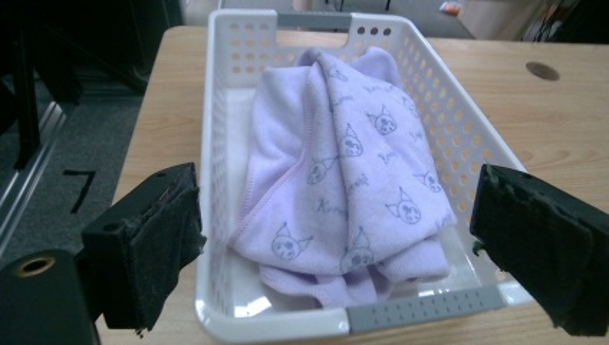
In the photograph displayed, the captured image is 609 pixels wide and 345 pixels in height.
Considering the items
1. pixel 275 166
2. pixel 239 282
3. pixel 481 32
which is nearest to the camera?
pixel 239 282

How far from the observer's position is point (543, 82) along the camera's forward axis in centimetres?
45.5

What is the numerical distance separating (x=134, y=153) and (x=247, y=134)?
105 mm

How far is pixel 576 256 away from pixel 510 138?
1.155ft

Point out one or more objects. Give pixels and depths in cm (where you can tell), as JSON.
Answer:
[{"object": "lilac cloth", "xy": [345, 178], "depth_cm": 20.9}, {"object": "basket", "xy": [216, 130]}]

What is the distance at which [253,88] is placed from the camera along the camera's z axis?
0.359 metres

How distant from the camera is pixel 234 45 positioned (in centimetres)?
32.1

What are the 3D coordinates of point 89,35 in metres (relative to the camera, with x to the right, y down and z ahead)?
(-0.792, -0.507, 1.138)

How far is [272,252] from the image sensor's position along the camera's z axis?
21.4 centimetres

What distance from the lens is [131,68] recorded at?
126.9 cm

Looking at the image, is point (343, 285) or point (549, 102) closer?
point (343, 285)

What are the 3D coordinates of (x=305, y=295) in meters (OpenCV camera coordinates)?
(0.000, 0.082, 0.208)

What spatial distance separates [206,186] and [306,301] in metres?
0.109

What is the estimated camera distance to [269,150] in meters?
0.281

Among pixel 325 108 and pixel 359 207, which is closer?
pixel 359 207

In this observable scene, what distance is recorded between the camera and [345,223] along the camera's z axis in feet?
0.666

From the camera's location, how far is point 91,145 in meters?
1.095

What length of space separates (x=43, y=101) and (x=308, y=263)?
145.1cm
